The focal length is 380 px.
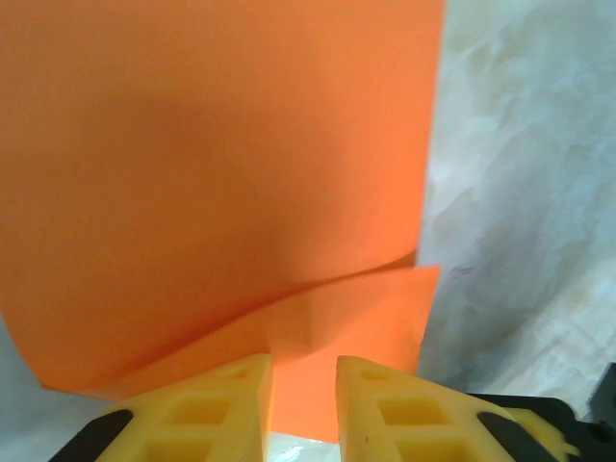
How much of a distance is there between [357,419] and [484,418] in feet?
0.069

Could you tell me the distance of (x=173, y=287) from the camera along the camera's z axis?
7.8cm

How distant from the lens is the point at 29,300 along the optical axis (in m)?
0.066

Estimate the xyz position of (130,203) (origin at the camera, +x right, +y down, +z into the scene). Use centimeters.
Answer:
(-3.1, -0.6, 6.9)

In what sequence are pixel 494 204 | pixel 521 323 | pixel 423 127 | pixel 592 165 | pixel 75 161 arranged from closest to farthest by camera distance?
pixel 75 161
pixel 423 127
pixel 494 204
pixel 592 165
pixel 521 323

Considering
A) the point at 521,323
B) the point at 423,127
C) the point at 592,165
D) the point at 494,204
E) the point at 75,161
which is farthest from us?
the point at 521,323

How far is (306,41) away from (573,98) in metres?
0.108

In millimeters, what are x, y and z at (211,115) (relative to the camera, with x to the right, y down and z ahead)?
(-17, -22, 70)

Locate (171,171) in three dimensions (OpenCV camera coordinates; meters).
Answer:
(-0.024, -0.012, 0.070)

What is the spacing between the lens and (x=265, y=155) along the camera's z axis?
0.078m

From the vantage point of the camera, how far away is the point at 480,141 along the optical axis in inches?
4.42

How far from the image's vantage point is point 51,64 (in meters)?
0.056

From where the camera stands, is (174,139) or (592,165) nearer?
(174,139)

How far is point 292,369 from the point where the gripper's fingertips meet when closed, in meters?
0.011

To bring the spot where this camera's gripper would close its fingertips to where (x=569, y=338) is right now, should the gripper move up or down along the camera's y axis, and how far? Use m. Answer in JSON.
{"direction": "down", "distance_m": 0.025}

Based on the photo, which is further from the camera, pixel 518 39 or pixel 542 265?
pixel 542 265

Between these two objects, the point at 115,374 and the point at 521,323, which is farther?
the point at 521,323

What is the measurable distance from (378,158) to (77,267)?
0.227 feet

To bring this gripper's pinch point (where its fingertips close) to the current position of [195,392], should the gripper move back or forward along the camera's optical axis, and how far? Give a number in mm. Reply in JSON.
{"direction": "back", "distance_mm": 22}

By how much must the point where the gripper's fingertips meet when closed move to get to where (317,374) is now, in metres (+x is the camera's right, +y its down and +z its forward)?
(0.004, 0.007, 0.016)

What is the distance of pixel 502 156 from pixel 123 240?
11.3 centimetres

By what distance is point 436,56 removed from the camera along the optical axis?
91mm

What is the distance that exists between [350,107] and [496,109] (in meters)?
0.054

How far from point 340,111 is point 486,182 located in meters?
0.064

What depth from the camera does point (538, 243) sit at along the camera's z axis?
15.4cm

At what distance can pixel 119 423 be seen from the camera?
2.39 inches

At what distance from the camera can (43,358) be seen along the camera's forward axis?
71 millimetres
